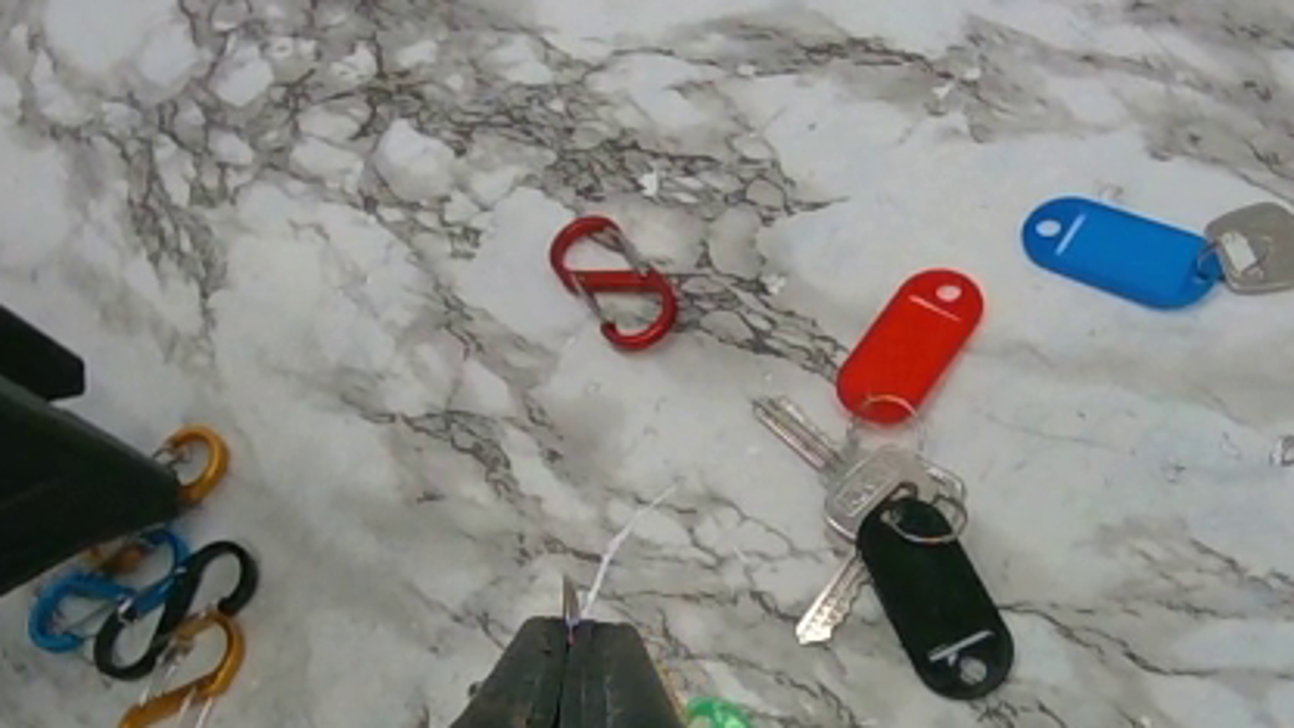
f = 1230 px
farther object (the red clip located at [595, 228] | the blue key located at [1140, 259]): The red clip.
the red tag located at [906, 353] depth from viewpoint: 12 in.
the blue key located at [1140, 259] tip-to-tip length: 2 in.
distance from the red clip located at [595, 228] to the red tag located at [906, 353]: 4 in.
